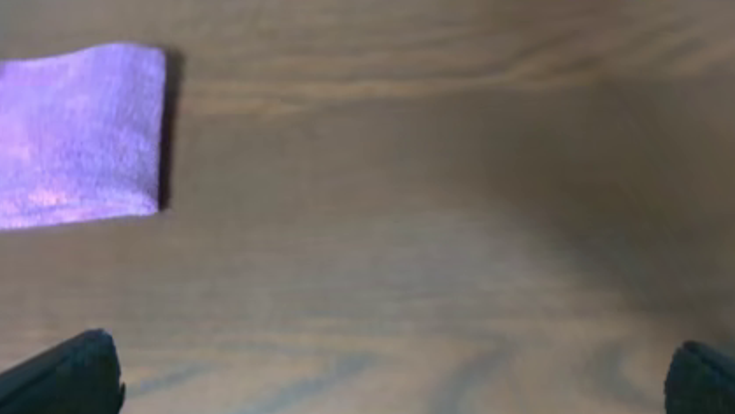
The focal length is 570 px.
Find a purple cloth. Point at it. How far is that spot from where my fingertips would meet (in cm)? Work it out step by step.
Where the fingertips would meet: pixel (386, 383), depth ≈ 9.5 cm
Purple cloth: pixel (48, 149), depth ≈ 37.1 cm
Ahead = object depth - fingertip depth = 37.1 - 9.5 = 27.6 cm
Right of the fingertips ≈ -22.3 cm
Down from the fingertips ≈ -5.1 cm
Distance = √(ahead² + right² + down²) = √(27.6² + (-22.3)² + (-5.1)²) = 35.8 cm
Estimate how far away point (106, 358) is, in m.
0.092
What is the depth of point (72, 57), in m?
0.416
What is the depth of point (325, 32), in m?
0.454
